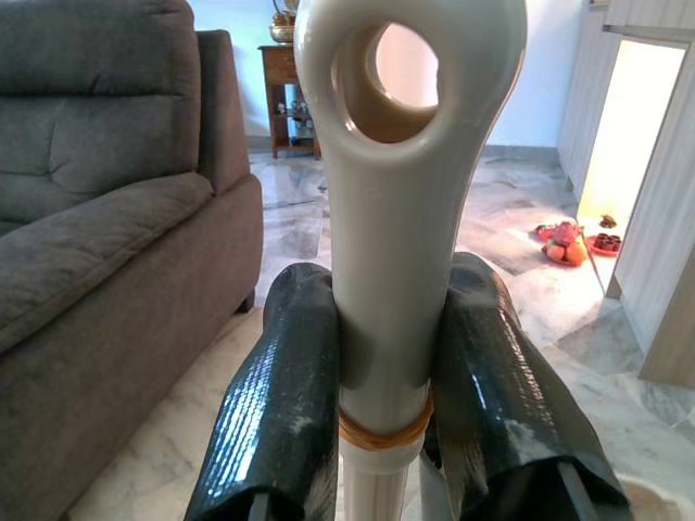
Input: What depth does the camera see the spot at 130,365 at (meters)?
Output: approx. 0.876 m
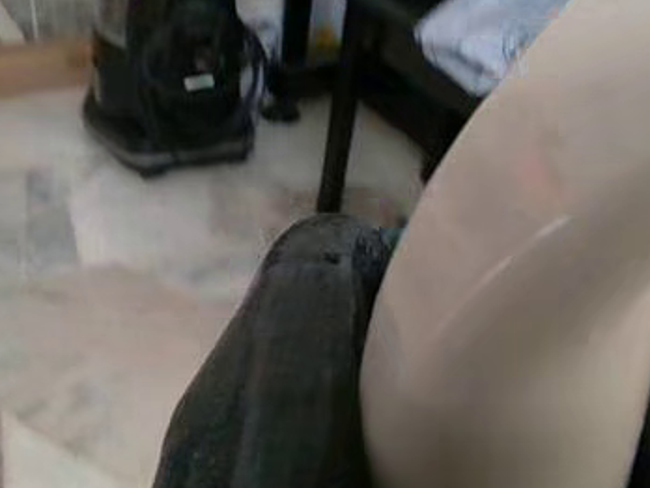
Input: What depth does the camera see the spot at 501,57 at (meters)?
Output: approx. 0.863 m
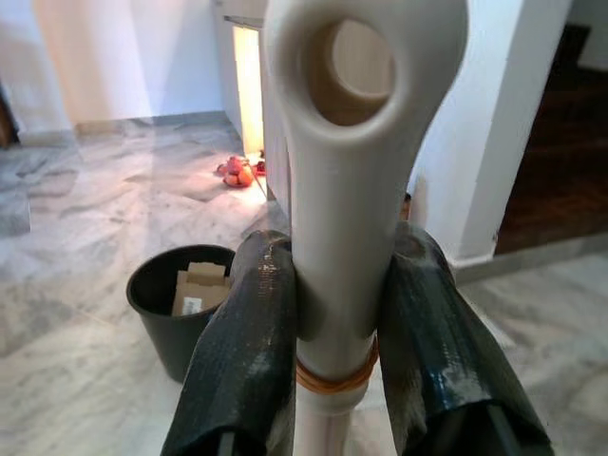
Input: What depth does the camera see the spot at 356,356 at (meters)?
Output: approx. 0.094 m
